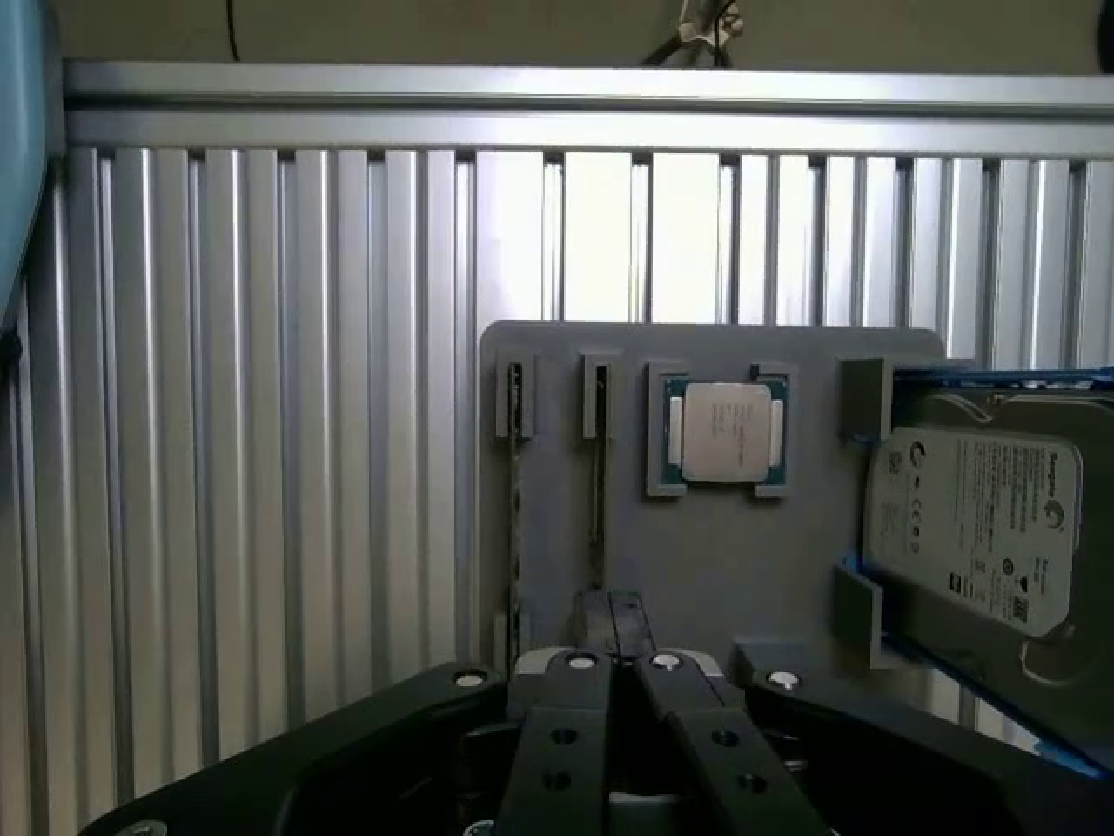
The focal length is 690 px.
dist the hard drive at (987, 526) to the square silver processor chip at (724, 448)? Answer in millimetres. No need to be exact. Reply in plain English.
Roughly 102 mm in a straight line.
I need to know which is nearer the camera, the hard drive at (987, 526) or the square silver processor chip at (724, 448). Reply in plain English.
The hard drive is nearer.
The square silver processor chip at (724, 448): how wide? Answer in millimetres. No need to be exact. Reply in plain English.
About 38 mm across.
